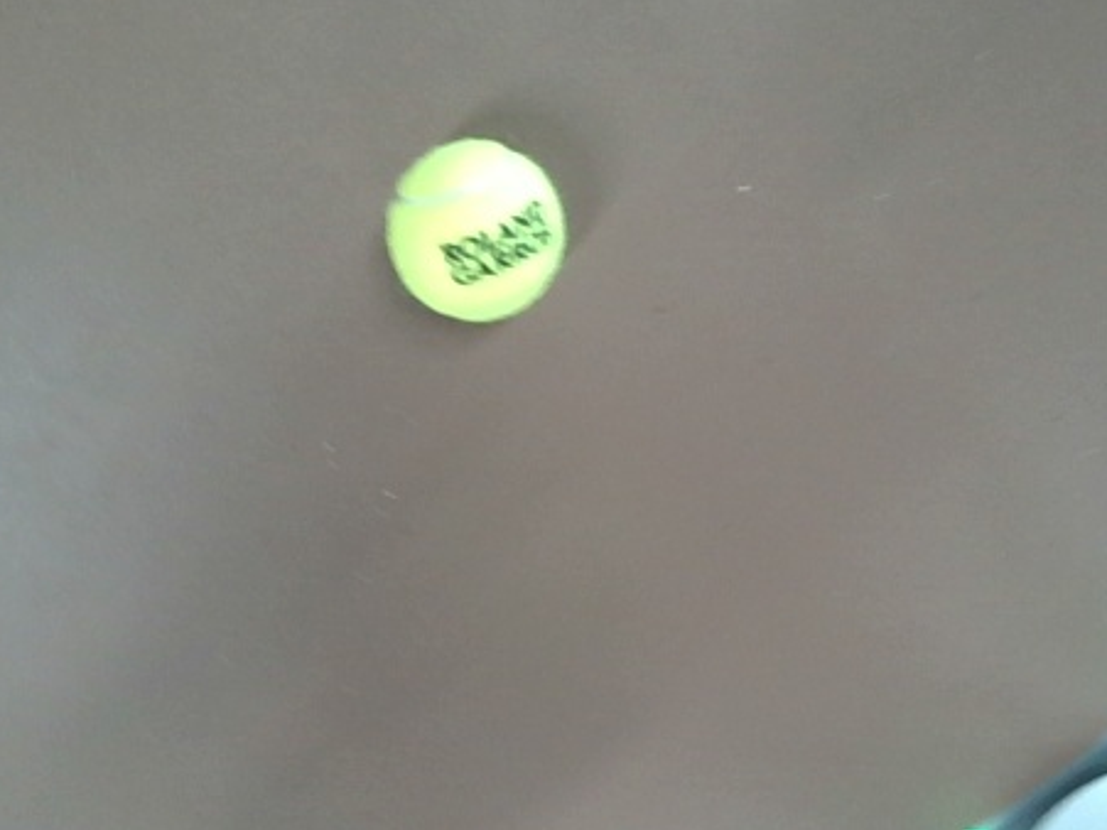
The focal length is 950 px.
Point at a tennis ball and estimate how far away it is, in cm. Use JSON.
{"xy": [477, 219], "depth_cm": 34.4}
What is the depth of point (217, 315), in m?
0.411
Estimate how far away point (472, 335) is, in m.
0.426
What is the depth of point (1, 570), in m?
0.456
